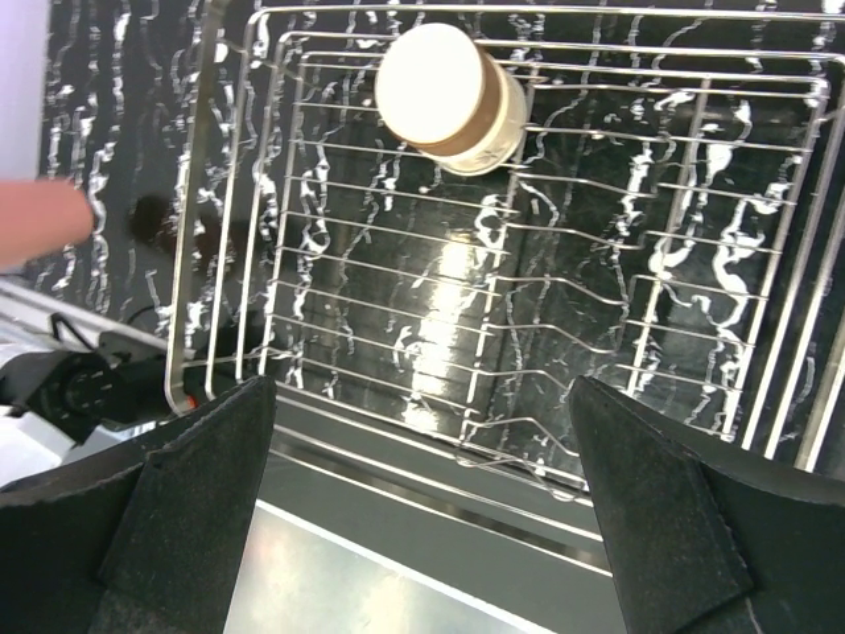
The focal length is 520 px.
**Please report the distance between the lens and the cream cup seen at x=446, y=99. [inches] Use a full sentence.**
In this image, the depth of the cream cup seen at x=446, y=99 is roughly 11.3in.

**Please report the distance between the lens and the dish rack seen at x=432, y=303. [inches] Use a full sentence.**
In this image, the depth of the dish rack seen at x=432, y=303 is roughly 16.7in.

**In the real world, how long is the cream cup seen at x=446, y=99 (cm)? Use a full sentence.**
Based on the photo, the length of the cream cup seen at x=446, y=99 is estimated at 10.7cm.

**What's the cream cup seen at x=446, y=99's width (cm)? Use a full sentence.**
The cream cup seen at x=446, y=99 is roughly 6.6cm across.

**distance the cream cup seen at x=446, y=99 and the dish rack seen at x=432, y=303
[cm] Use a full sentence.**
As the crow flies, the cream cup seen at x=446, y=99 to the dish rack seen at x=432, y=303 is 17.4cm.

